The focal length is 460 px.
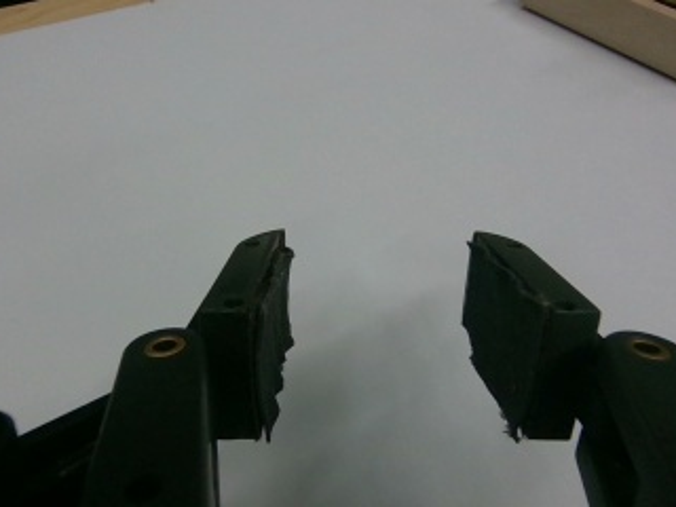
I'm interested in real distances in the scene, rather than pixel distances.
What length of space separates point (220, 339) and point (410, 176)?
15.2 centimetres

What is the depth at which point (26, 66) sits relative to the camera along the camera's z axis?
26.6 centimetres

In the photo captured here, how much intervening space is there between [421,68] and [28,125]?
213mm

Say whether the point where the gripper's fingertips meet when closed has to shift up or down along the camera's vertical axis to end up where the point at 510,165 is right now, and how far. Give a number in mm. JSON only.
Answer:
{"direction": "up", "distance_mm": 43}

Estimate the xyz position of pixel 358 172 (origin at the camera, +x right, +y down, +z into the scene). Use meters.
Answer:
(0.009, -0.037, 0.210)

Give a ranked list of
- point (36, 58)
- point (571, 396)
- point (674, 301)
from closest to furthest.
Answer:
point (571, 396), point (674, 301), point (36, 58)

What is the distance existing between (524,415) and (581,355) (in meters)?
0.014

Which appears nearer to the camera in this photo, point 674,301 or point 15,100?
point 674,301

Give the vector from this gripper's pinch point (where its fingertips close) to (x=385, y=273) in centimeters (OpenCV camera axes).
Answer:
(0.9, 0.6, 6.4)

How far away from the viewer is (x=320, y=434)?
139 millimetres

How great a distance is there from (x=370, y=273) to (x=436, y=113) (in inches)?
4.28

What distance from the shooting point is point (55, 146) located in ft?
0.729

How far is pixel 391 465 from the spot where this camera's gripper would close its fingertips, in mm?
64

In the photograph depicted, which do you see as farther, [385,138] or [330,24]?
[330,24]

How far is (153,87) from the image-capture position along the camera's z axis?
253mm

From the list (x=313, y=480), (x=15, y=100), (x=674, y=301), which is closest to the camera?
(x=313, y=480)

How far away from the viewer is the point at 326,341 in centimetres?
15.8

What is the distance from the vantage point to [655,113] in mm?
239

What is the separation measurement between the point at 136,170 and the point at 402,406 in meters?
0.158

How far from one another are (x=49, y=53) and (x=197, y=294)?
8.29 inches

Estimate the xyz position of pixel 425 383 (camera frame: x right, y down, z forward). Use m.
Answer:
(0.028, 0.042, 0.149)

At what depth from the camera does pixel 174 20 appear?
30.0cm

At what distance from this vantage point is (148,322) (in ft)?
0.535

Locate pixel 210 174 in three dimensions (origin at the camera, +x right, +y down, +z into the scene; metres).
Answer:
(-0.058, -0.036, 0.210)

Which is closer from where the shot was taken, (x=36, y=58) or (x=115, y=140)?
(x=115, y=140)

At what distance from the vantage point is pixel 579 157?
0.217m

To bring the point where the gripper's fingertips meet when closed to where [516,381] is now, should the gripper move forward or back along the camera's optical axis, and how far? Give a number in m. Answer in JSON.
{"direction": "back", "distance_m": 0.031}
